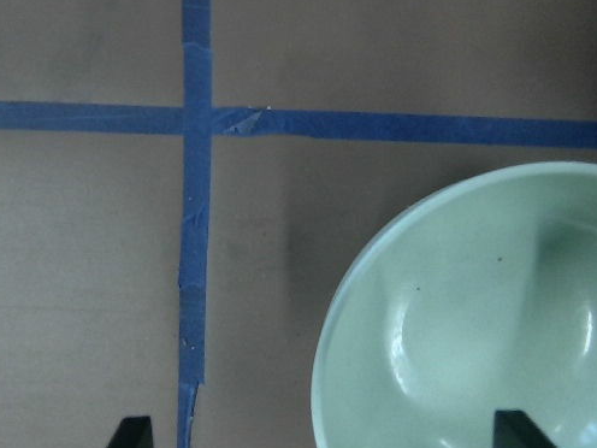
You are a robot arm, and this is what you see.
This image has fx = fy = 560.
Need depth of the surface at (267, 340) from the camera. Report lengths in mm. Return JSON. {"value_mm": 218}
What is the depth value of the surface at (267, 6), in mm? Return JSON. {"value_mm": 196}
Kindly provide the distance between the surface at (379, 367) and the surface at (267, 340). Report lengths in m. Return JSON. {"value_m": 0.044}
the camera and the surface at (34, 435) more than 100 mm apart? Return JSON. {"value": true}
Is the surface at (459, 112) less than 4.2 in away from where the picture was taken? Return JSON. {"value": false}
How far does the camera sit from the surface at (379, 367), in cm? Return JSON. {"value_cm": 21.2}
